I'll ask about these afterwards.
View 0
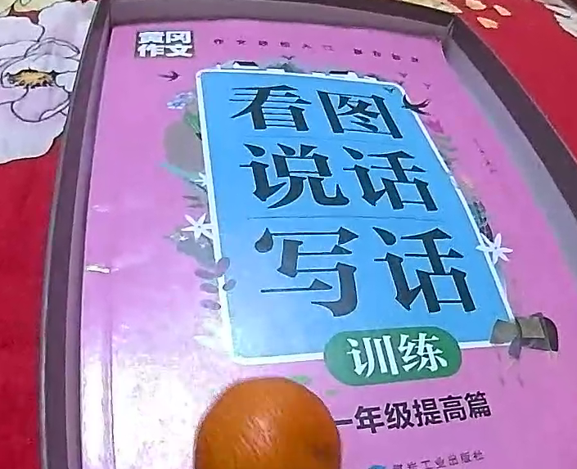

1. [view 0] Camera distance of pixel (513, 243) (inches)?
8.6 inches
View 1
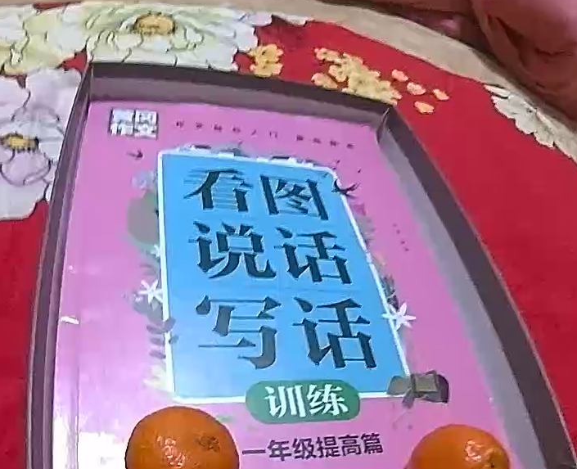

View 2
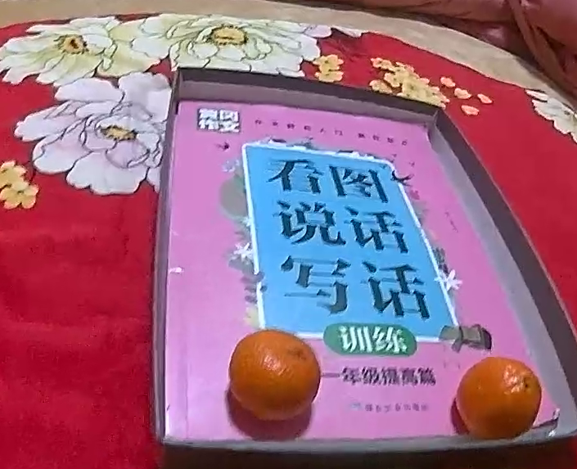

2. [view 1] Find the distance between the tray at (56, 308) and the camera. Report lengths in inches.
7.9 inches
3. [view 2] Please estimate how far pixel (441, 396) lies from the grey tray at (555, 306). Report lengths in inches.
4.0 inches
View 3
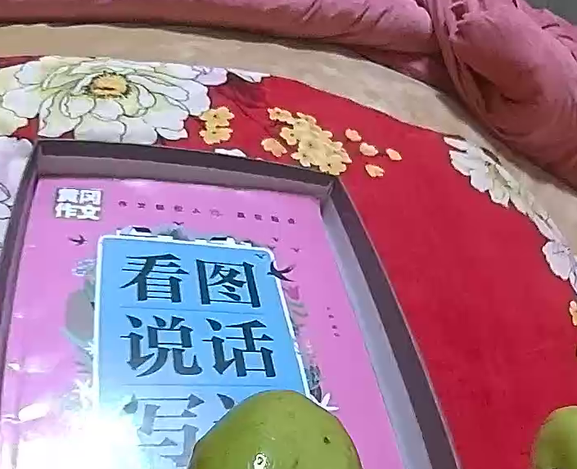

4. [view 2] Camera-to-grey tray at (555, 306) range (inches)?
10.9 inches
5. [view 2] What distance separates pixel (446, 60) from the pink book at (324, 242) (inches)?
15.6 inches
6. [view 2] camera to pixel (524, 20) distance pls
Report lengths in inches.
28.9 inches
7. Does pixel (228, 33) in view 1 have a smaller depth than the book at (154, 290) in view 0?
no
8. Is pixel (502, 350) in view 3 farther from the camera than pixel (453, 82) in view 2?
no
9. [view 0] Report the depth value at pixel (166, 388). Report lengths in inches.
5.7 inches
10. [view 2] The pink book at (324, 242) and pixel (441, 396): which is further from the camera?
the pink book at (324, 242)
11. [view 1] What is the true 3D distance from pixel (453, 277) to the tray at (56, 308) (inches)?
8.7 inches
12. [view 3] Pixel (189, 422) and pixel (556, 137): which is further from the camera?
pixel (556, 137)
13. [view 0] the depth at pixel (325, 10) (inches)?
12.2 inches
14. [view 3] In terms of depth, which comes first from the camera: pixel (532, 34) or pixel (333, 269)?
pixel (333, 269)
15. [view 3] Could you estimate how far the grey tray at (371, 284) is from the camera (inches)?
13.2 inches
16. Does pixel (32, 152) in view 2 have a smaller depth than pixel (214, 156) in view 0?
no
